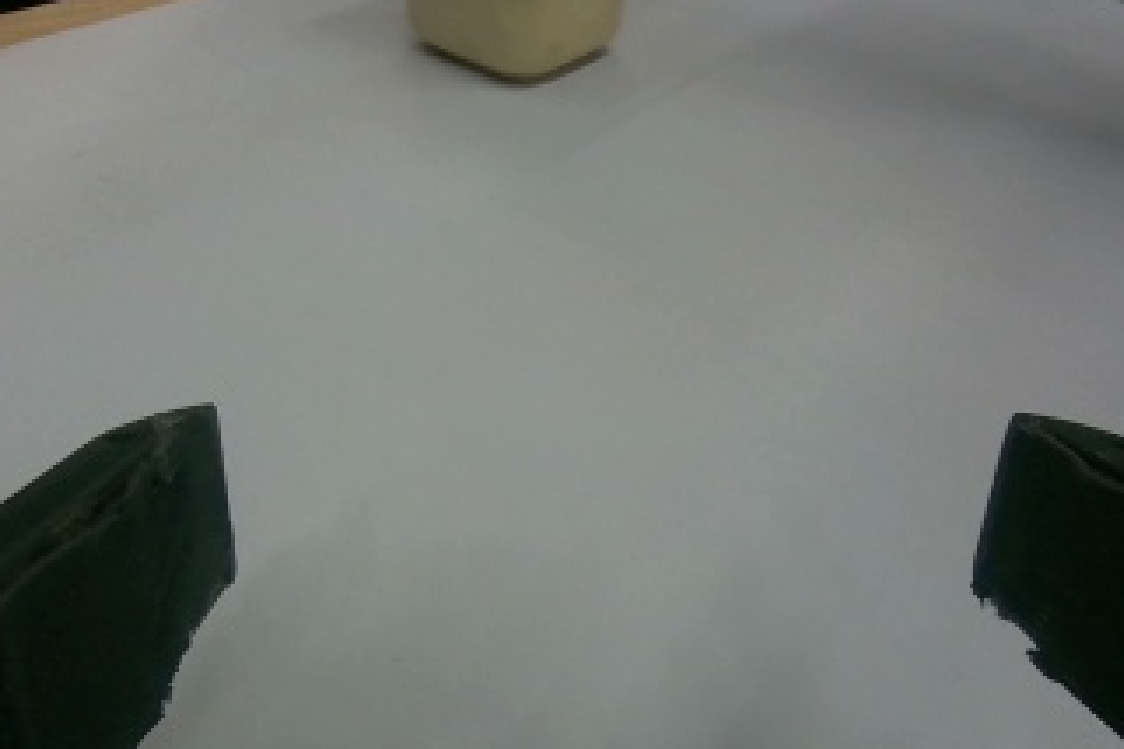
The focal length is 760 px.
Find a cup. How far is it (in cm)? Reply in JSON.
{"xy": [519, 29], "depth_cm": 31.8}
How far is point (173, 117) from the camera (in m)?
0.301
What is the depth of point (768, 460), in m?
0.194
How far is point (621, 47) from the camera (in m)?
0.376
